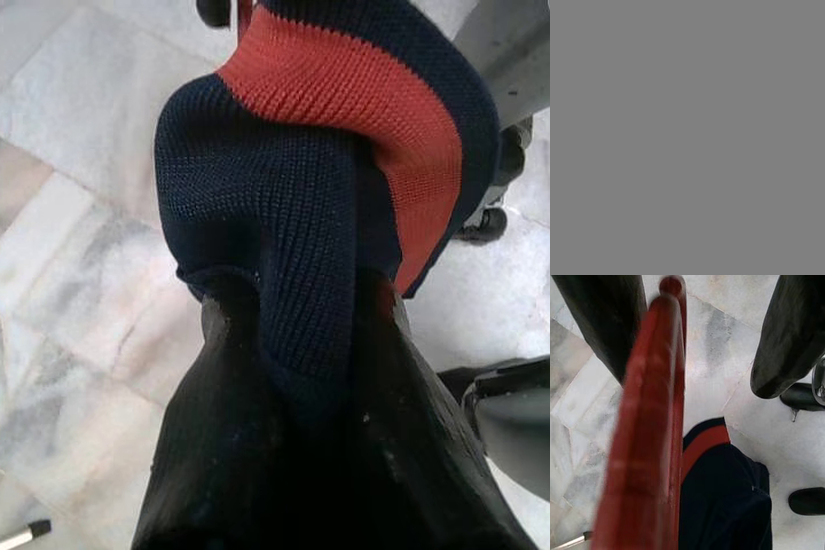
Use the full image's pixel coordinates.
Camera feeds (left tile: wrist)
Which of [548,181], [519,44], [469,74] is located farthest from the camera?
[548,181]

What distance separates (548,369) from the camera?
38.0 cm

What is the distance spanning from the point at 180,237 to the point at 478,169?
0.060 m

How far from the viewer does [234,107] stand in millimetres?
69

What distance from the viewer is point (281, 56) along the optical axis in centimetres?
6.4

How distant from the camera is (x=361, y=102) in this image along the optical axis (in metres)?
0.066

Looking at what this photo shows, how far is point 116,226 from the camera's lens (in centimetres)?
82.4

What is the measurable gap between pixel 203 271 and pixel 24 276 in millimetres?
874

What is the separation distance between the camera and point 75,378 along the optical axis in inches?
31.82

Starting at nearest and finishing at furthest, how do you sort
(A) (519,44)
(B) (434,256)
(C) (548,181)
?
(B) (434,256) → (A) (519,44) → (C) (548,181)

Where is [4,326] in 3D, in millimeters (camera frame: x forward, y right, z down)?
(843, -508, 98)

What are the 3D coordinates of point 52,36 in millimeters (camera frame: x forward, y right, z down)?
(892, -440, -472)

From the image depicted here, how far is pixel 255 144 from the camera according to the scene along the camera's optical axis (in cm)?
7.1

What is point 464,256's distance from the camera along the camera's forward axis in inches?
27.73

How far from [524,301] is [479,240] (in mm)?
109

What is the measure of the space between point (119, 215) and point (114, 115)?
0.193 m

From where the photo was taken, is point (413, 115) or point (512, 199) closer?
point (413, 115)

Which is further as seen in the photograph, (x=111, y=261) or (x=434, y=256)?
(x=111, y=261)

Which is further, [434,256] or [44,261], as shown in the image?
[44,261]

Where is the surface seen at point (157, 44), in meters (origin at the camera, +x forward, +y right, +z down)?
(0.854, -0.220, -0.433)

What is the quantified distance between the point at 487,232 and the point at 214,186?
681 millimetres

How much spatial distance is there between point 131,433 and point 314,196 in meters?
0.809

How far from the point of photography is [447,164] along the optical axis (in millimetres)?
86
